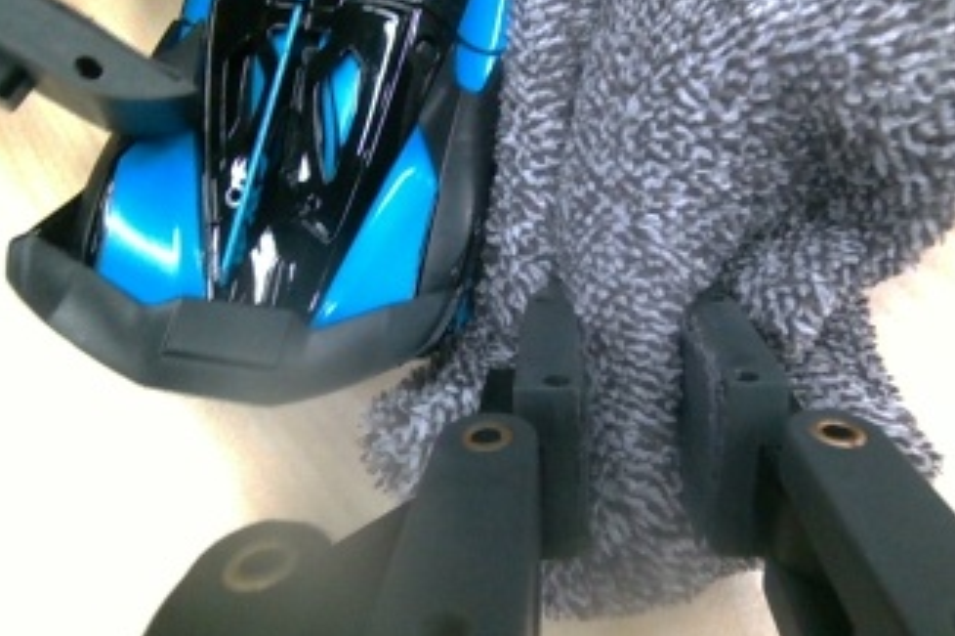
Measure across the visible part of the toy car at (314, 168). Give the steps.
Actual span ≈ 6.2 cm
Edges: (108, 148), (487, 185)
Span in the image = √((487 − 108)² + (185 − 148)²) = 381 px
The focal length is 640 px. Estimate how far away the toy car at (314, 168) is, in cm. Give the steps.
Distance = focal length × actual span / span in the image = 640 × 6.2 / 381 = 10.4 cm
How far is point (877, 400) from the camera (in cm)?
8.3
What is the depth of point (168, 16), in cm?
14.2
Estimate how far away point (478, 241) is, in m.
0.092
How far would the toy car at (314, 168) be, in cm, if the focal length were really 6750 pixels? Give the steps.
Distance = focal length × actual span / span in the image = 6750 × 6.2 / 381 = 109.8 cm
